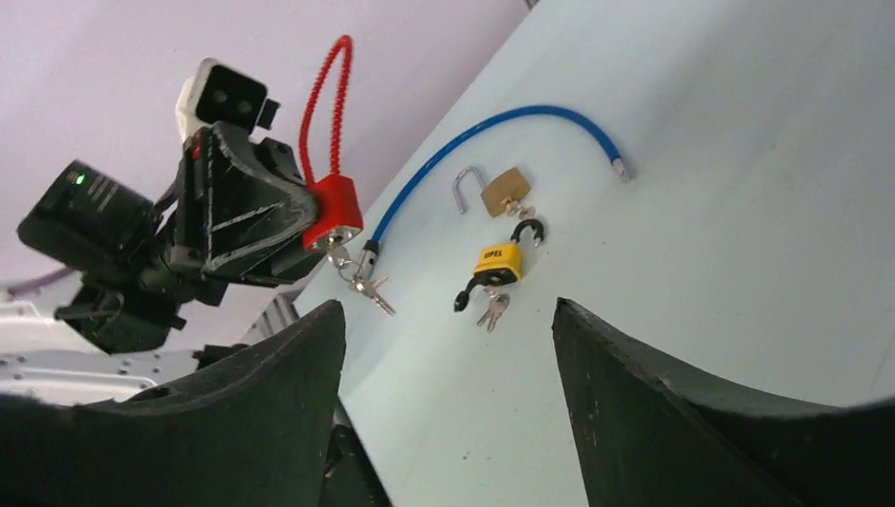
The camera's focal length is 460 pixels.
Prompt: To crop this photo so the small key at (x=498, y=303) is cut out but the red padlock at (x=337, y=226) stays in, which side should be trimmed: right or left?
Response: right

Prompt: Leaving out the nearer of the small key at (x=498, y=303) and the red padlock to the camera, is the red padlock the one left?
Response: no

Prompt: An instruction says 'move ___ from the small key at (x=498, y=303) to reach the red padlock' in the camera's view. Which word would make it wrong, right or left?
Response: right

